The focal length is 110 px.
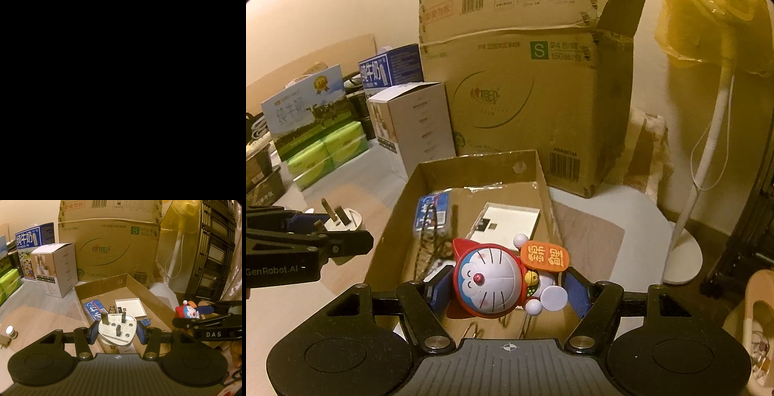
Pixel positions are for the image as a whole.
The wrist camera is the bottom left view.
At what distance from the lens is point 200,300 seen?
86.9 centimetres

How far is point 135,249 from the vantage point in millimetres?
372

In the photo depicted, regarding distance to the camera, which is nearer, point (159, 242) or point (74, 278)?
point (74, 278)

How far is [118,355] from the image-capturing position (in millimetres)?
61

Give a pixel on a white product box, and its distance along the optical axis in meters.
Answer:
(57, 271), 0.331 meters

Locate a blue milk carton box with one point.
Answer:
[30,244]

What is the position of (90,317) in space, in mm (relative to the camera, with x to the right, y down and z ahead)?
(-78, 60, 306)

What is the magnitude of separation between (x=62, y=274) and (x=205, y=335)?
1.389 feet

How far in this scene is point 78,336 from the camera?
8.4 cm

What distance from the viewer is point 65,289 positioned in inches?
15.63

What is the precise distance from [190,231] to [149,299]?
0.714 meters

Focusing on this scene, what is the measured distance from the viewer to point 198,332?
0.383ft

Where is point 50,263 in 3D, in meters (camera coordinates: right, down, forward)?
(-0.217, -0.105, 0.305)

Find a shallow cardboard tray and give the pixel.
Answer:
(152, 293)

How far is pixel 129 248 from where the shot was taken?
0.375m

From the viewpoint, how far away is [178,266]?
2.639 feet

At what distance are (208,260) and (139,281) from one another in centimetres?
77.7

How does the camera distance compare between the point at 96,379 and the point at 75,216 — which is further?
the point at 75,216

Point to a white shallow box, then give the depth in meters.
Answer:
(130,308), 0.371 meters

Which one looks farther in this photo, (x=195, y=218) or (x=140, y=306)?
(x=195, y=218)

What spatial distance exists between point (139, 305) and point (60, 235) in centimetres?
42.1

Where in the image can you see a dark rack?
(218, 238)

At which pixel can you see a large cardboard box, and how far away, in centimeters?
(115, 245), 37.4 centimeters
